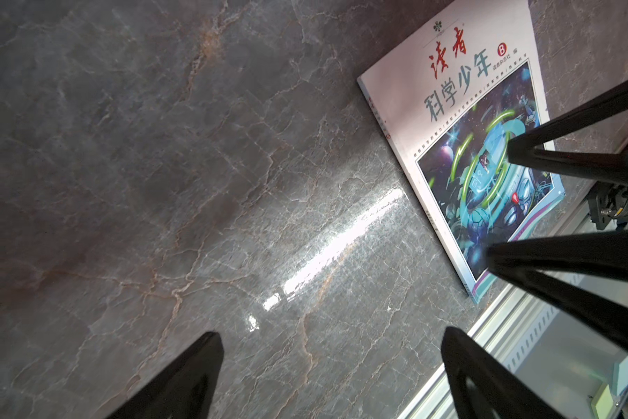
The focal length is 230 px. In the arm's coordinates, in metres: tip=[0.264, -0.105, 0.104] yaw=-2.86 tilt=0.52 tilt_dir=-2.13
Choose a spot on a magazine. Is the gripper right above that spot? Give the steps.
Magazine: at (463, 127)
Where the gripper would land: (285, 261)
Offset right in the picture ≈ 0.180 m
Offset up in the picture ≈ 0.105 m
Picture right, in the arm's axes = (cos(yaw), sin(yaw)) = (cos(-2.86), sin(-2.86)) = (-0.961, -0.278)
Picture up, in the arm's axes = (-sin(yaw), cos(yaw)) = (0.278, -0.961)
Move = offset right × picture right + offset up × picture up = 0.180 × (-0.961, -0.278) + 0.105 × (0.278, -0.961) = (-0.144, -0.151) m
Target = tip + move = (0.264, -0.105) + (-0.144, -0.151) = (0.120, -0.256) m
Distance to move = √((-0.144)² + (-0.151)²) = 0.209 m
Lined up (within 0.02 m)? 0.209 ≥ 0.02, so no
